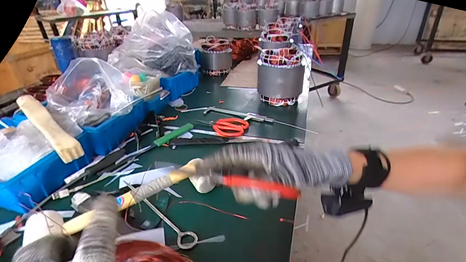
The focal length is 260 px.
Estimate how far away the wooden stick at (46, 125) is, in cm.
59.1
